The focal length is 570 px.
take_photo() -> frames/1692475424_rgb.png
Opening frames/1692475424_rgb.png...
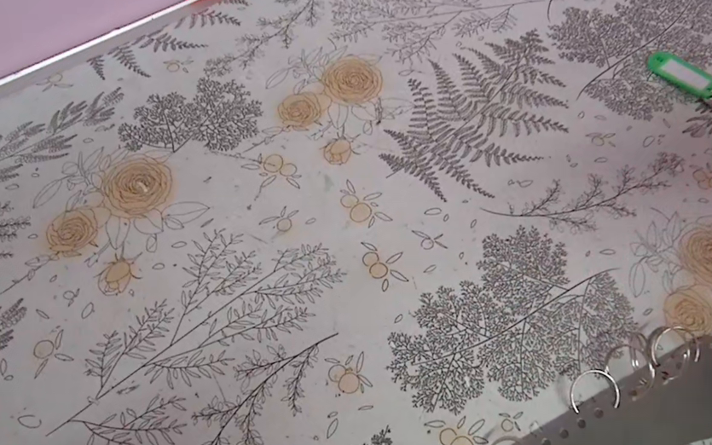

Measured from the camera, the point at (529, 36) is 41.1 cm away.
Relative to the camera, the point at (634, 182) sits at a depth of 34.0 cm.
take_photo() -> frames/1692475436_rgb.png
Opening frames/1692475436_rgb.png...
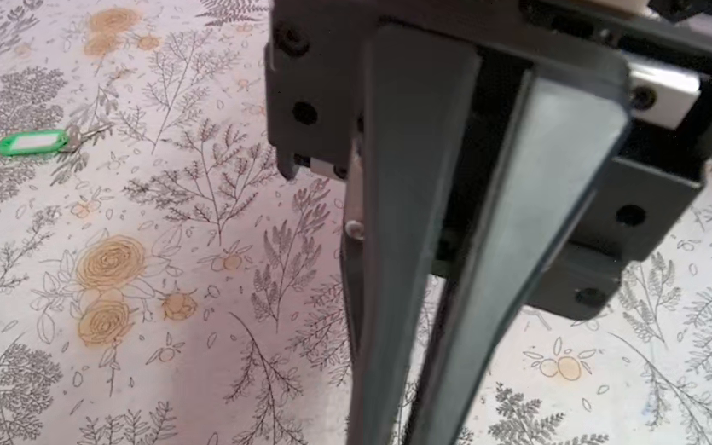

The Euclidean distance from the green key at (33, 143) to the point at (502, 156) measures 40.6 cm.
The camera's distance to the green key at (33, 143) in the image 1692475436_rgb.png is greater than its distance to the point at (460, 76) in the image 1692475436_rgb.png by 31.2 cm.
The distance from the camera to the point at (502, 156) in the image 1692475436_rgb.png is 10.2 cm.
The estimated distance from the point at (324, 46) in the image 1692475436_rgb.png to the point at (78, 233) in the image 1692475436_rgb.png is 29.3 cm.
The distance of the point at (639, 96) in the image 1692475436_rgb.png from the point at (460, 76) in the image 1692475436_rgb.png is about 4.5 cm.
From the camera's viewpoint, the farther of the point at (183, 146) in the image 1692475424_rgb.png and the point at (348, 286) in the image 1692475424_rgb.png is the point at (183, 146) in the image 1692475424_rgb.png.
